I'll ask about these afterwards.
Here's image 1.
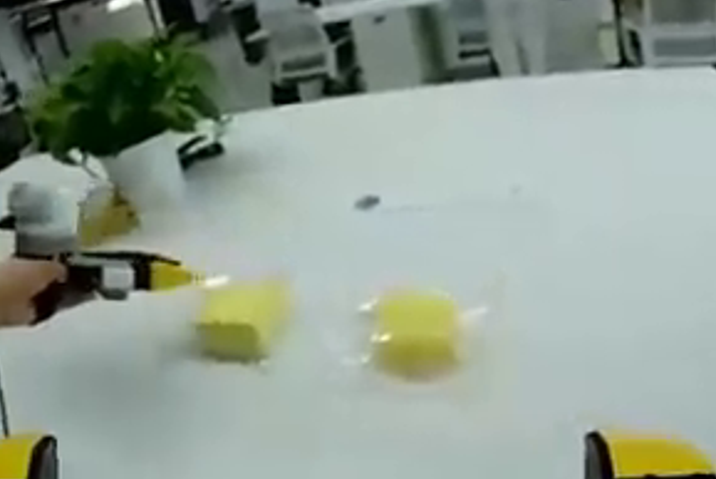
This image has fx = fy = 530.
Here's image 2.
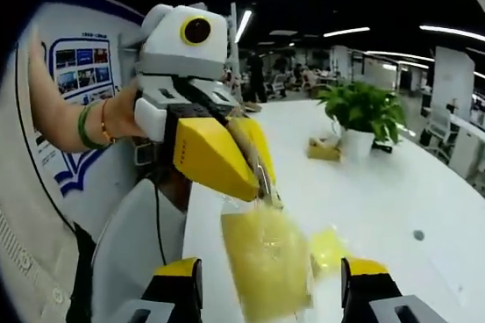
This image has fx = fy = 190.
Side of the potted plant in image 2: right.
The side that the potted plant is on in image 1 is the left.
